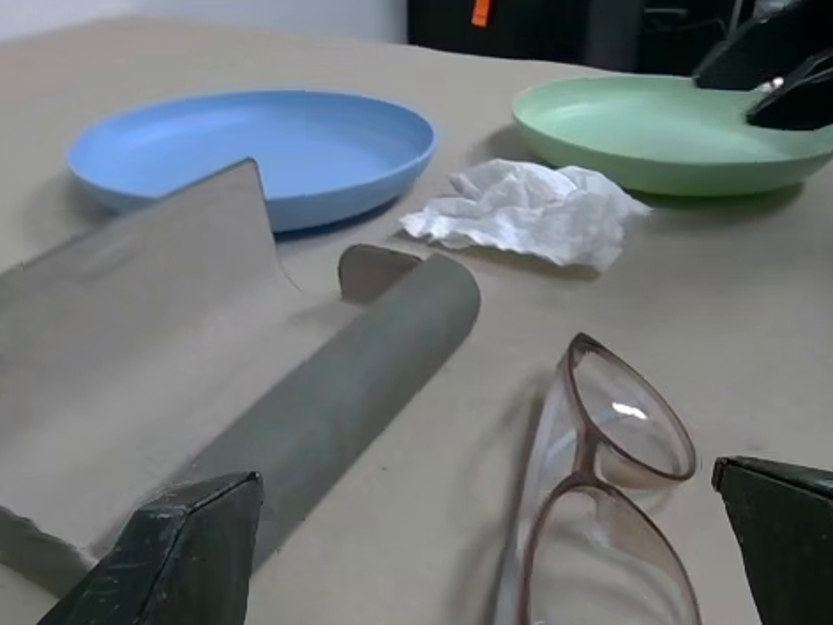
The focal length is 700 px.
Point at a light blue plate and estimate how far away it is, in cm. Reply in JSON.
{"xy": [337, 156], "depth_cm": 38.5}
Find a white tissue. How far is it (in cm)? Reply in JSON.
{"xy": [565, 218], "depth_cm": 29.0}
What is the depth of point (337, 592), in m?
0.166
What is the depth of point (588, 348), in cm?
22.3
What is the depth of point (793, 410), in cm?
21.9
